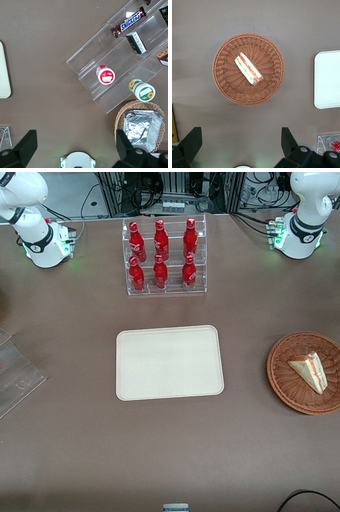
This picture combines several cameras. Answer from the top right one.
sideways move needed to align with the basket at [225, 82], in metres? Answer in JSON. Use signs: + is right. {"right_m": -0.105}
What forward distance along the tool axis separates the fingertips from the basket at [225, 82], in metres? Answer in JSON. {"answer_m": 0.435}
